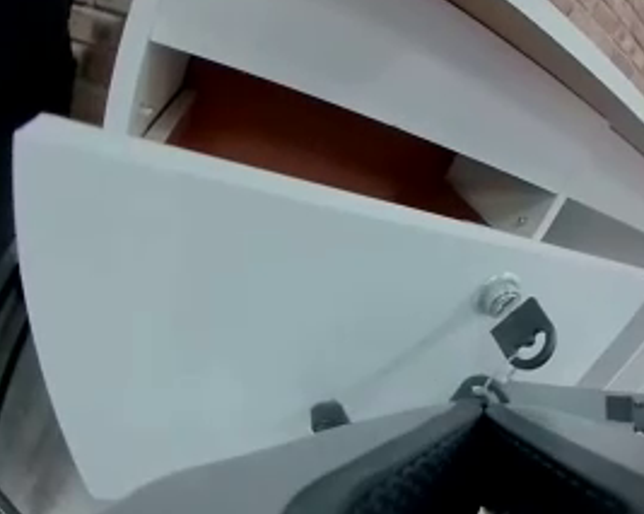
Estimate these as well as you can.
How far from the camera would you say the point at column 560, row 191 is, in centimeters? About 25.9 centimeters.
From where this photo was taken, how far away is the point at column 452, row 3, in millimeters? It's roughly 165 millimeters from the lens.
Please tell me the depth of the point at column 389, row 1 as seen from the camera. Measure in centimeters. Depth: 16.4 centimeters.
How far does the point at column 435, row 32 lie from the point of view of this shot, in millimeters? 175 millimeters.
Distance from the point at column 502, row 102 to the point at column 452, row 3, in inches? approx 2.9 inches
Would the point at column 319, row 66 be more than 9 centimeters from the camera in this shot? Yep.
